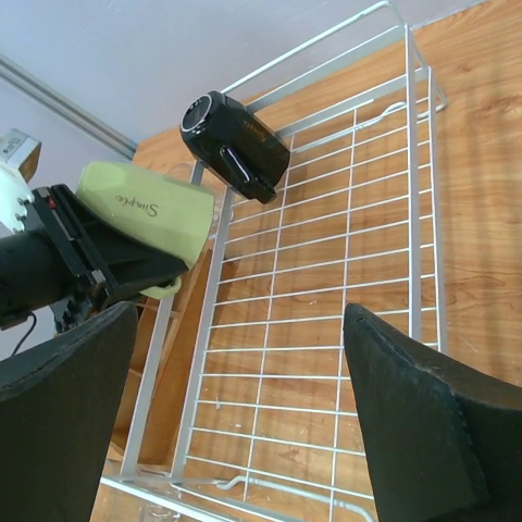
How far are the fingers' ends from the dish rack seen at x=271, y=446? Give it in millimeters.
approximately 306 mm
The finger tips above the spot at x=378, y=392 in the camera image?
yes
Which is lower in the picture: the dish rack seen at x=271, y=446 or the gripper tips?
the dish rack seen at x=271, y=446
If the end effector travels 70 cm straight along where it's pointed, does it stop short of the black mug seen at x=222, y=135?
no
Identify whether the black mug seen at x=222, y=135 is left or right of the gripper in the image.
left
